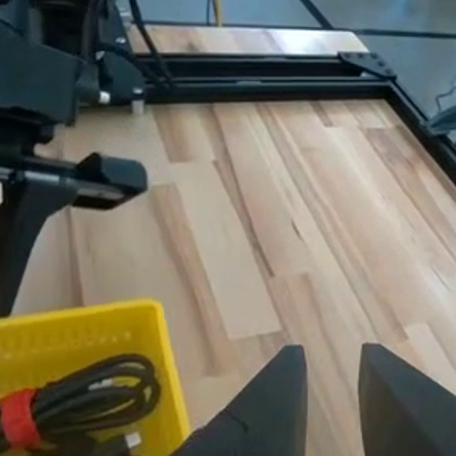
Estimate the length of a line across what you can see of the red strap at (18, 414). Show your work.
Actual size ≈ 2.7 cm
Edges: (16, 391), (22, 447)
Size in the image = sqrt((22 - 16)^2 + (447 - 391)^2) = 56 px
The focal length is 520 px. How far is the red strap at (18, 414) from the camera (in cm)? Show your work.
Distance from the camera = focal length * actual size / size in the image = 520 * 2.7 / 56 = 25.1 cm
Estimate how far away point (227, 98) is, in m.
0.578
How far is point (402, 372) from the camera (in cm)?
8.9
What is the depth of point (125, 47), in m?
0.531
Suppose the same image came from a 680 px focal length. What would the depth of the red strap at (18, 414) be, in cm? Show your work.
Distance from the camera = focal length * actual size / size in the image = 680 * 2.7 / 56 = 32.8 cm
